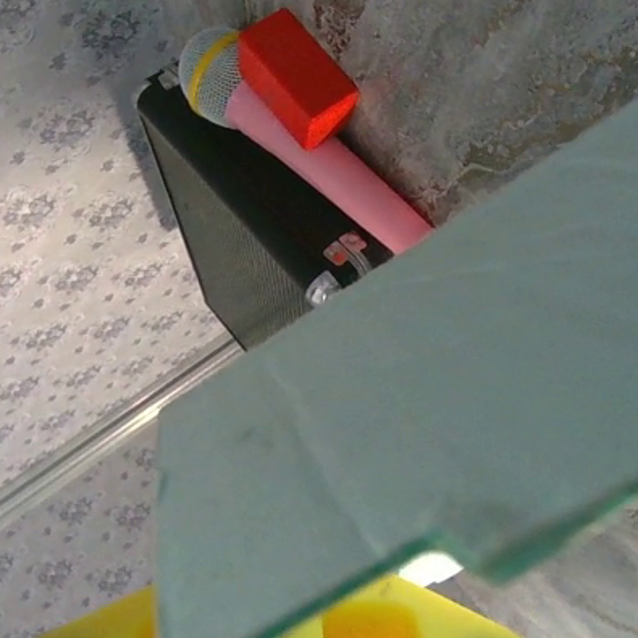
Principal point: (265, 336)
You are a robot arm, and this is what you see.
### Measured from the camera, what are the coordinates of the pink microphone-shaped toy along x forward, y left, z up? Please use millimetres.
(344, 24, 131)

